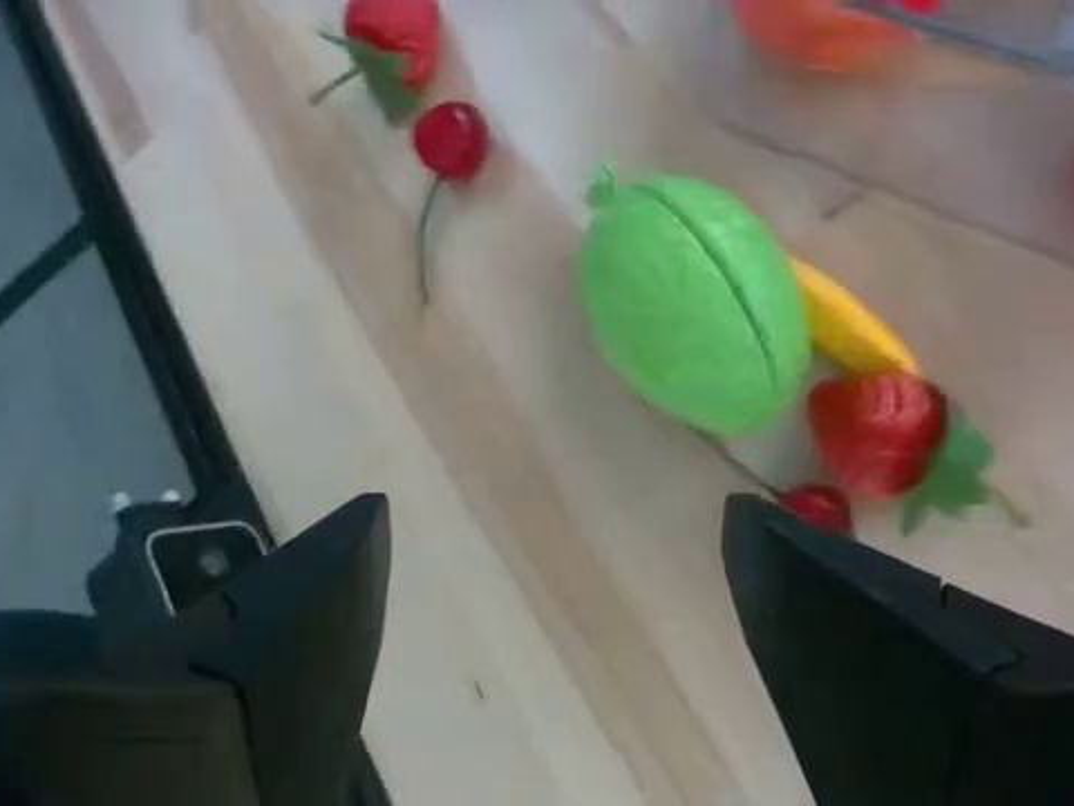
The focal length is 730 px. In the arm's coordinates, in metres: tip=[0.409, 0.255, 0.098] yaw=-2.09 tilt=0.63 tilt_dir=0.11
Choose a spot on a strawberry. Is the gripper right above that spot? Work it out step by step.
Strawberry: at (884, 430)
Going straight down, the gripper lands at: (691, 514)
Error right in the image ≈ 0.047 m
Error up in the image ≈ 0.020 m
Image right, in the arm's axes = (cos(yaw), sin(yaw)) = (cos(-2.09), sin(-2.09)) = (-0.496, -0.868)
Image up, in the arm's axes = (-sin(yaw), cos(yaw)) = (0.868, -0.496)
Move = error right · image right + error up · image up = 0.047 · (-0.496, -0.868) + 0.020 · (0.868, -0.496) = (-0.006, -0.051) m
Goal = tip + move = (0.409, 0.255) + (-0.006, -0.051) = (0.403, 0.204) m
Length of the move = √((-0.006)² + (-0.051)²) = 0.051 m
Lined up (within 0.02 m)? 0.051 ≥ 0.02, so no
